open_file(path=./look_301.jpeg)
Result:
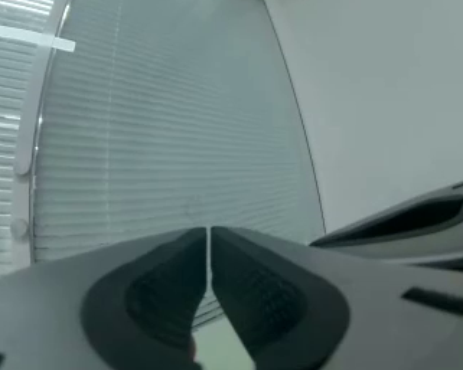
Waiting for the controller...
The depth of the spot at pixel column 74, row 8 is 34.4 centimeters.
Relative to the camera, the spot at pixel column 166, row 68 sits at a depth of 53.5 centimeters.
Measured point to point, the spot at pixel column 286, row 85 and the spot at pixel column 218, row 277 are 107.1 centimeters apart.
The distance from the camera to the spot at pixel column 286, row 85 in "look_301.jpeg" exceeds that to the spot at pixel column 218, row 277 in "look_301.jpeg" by 88.2 centimeters.
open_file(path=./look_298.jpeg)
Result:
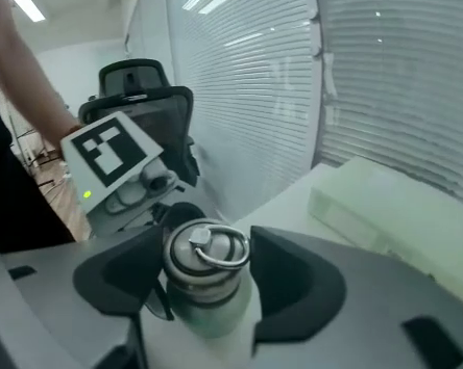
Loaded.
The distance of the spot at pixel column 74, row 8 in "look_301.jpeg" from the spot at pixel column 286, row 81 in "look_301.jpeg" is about 97.1 centimeters.
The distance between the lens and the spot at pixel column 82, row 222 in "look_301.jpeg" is 37.4 centimeters.
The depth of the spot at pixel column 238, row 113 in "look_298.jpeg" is 68.8 centimeters.
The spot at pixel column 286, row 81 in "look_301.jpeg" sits 101.4 centimeters from the camera.
